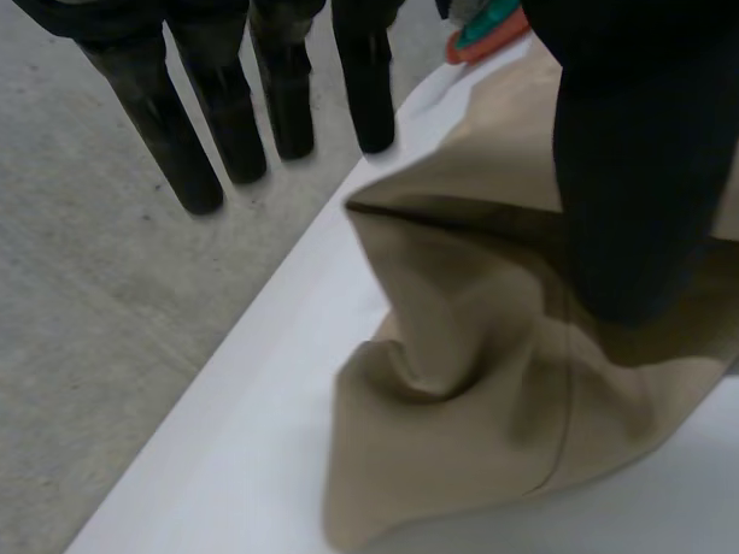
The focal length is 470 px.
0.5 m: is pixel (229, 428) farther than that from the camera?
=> No.
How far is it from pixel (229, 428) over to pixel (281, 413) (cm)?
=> About 6.9 cm.
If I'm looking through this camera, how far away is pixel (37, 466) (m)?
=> It's roughly 0.418 m from the lens.
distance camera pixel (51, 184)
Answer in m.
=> I'd estimate 0.472 m.
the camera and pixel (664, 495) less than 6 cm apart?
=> No.
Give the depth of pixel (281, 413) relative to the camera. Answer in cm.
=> 29.5 cm, roughly.
